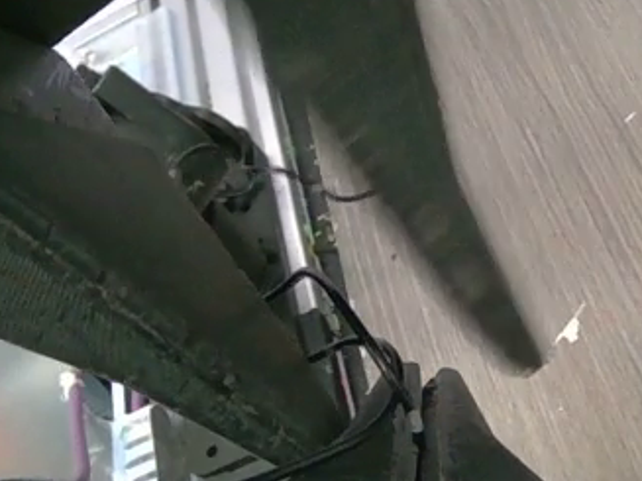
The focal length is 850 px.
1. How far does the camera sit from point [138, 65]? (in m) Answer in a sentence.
Point [138, 65] has a depth from the camera of 0.646 m.
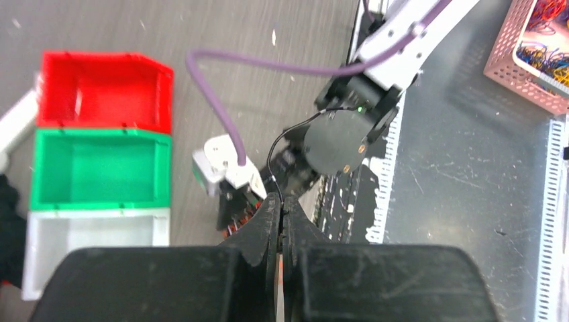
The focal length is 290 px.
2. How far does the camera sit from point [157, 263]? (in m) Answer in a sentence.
Point [157, 263] has a depth from the camera of 0.033 m.
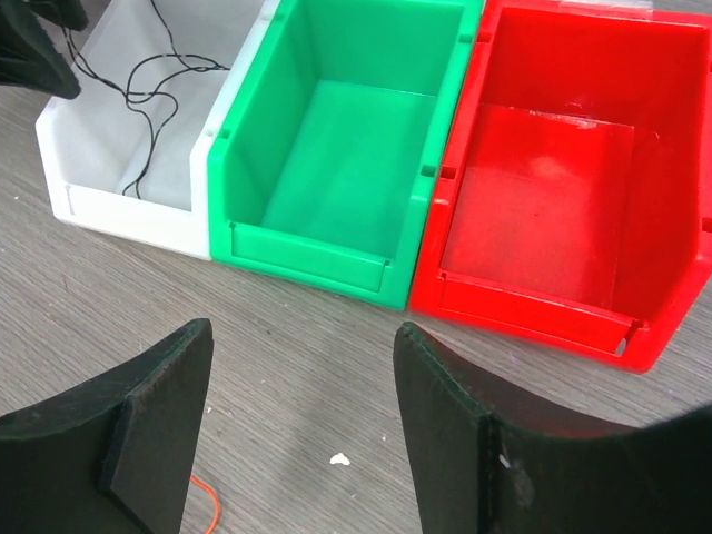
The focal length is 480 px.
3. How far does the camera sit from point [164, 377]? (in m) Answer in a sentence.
Point [164, 377] has a depth from the camera of 0.096 m.
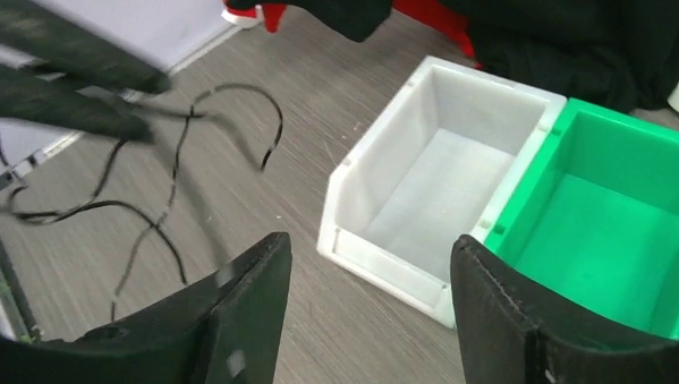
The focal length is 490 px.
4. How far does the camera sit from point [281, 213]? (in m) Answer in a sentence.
Point [281, 213] has a depth from the camera of 0.451 m.
